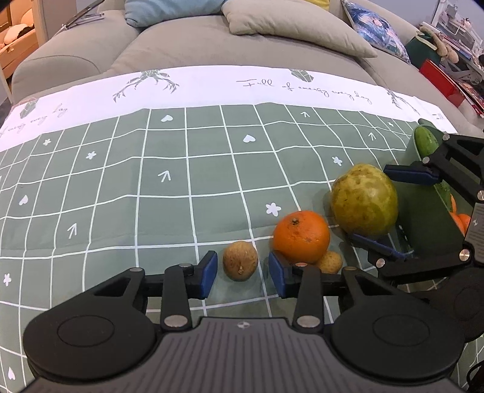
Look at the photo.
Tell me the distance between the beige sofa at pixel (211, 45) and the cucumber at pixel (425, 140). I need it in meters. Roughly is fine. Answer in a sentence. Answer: The direct distance between the beige sofa at pixel (211, 45) and the cucumber at pixel (425, 140) works out to 0.47 meters.
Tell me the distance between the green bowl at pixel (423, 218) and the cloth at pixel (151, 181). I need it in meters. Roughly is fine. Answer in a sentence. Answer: The direct distance between the green bowl at pixel (423, 218) and the cloth at pixel (151, 181) works out to 0.26 meters.
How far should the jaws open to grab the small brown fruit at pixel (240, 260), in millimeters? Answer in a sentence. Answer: Side to side, the width of the small brown fruit at pixel (240, 260) is about 26 millimeters.
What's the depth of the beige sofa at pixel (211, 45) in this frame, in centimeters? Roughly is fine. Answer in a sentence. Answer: The beige sofa at pixel (211, 45) sits 42 centimeters from the camera.
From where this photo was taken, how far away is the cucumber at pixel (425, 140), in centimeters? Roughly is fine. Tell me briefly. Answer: The depth of the cucumber at pixel (425, 140) is 17 centimeters.
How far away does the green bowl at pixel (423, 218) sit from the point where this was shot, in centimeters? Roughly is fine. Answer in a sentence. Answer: The green bowl at pixel (423, 218) lies at roughly 16 centimeters from the camera.
